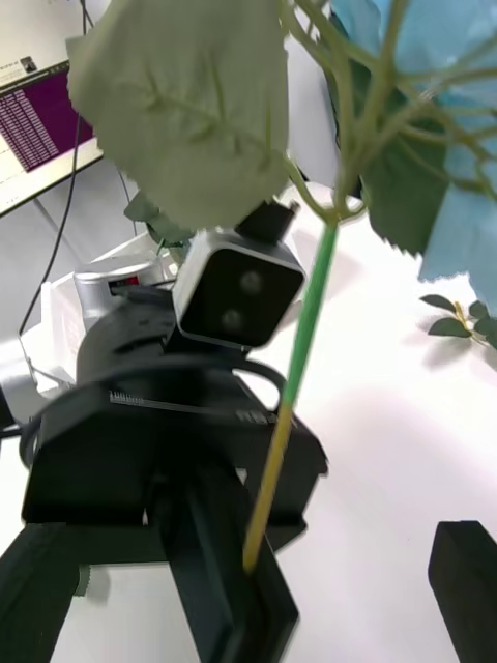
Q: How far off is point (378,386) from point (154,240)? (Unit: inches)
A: 16.1 inches
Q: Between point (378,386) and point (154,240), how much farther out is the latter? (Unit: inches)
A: 8.0 inches
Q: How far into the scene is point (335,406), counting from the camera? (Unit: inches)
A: 17.6 inches
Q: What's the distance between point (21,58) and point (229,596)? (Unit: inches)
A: 76.7 inches
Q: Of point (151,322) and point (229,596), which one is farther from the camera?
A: point (151,322)
